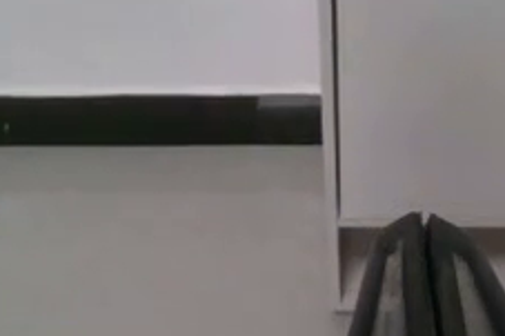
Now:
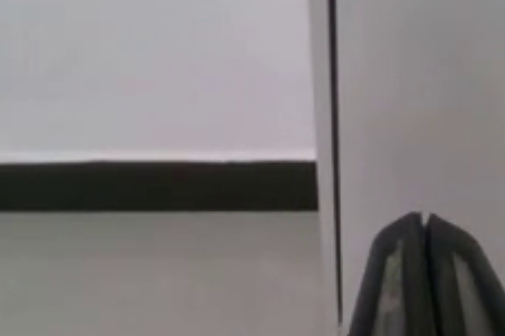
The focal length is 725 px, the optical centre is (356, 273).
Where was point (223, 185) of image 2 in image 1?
[232, 117]
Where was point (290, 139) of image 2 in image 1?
[294, 73]
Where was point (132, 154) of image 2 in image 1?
[150, 88]
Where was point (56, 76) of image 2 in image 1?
[84, 12]
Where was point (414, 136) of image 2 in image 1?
[402, 21]
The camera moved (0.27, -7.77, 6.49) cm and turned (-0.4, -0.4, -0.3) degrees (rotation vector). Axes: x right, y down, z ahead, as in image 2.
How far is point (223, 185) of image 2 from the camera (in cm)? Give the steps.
Same point in image 1: (232, 117)
Lens distortion: small
With the camera's turn undone = (232, 117) rotated by (0.4, 0.4, 0.3) degrees = (238, 111)
Parallax in y = 111 - 185 = -74 px
Pixels from centre = 111 - 273 = -162 px
Depth = (focal length * move down - pixels from centre * move ahead) / parallax = (725 * (-7.77) - (-162) * 6.49) / (-74) = (-5633.25 - (-1051.38)) / (-74) = -4581.87 / (-74) = 61.9 cm
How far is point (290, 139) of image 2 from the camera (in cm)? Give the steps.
Same point in image 1: (294, 73)
Lens distortion: small
With the camera's turn undone = (294, 73) rotated by (0.4, 0.4, 0.3) degrees = (300, 67)
Parallax in y = 67 - 139 = -72 px
Pixels from centre = 67 - 273 = -206 px
Depth = (focal length * move down - pixels from centre * move ahead) / parallax = (725 * (-7.77) - (-206) * 6.49) / (-72) = (-5633.25 - (-1336.94)) / (-72) = -4296.31 / (-72) = 59.7 cm
